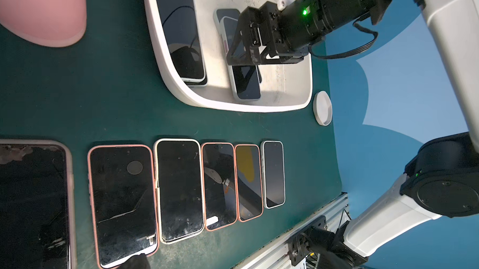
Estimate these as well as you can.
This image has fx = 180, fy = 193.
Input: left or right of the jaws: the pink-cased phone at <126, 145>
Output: left
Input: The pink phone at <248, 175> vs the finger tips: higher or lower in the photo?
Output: higher
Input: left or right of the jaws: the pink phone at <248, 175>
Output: right
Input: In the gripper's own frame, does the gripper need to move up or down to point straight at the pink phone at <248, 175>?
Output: down
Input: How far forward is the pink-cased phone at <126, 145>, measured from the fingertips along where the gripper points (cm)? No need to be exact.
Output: 16
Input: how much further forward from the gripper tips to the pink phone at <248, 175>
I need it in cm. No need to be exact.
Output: 26
